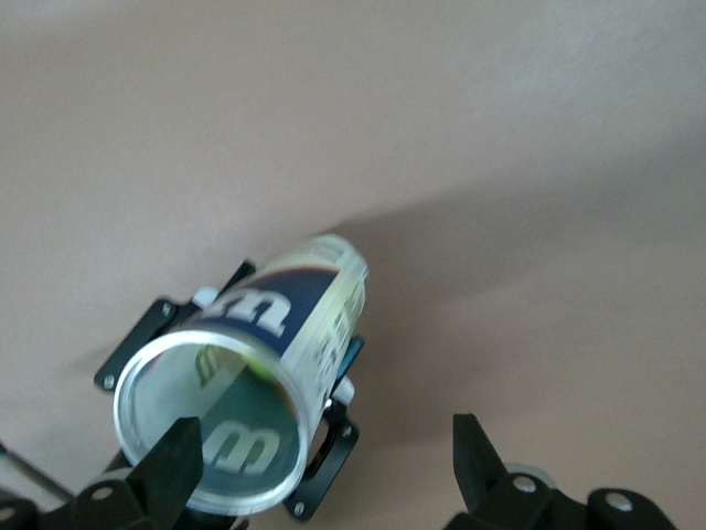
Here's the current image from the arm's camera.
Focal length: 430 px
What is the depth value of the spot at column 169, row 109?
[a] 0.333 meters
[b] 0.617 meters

a

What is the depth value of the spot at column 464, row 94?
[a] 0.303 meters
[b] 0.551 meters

a

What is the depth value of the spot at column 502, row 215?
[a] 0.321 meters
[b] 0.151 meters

a

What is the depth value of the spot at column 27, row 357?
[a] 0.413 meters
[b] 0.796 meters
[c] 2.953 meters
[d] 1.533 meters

a

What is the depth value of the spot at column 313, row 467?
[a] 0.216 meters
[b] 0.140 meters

a

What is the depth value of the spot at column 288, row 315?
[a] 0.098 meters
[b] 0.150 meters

b

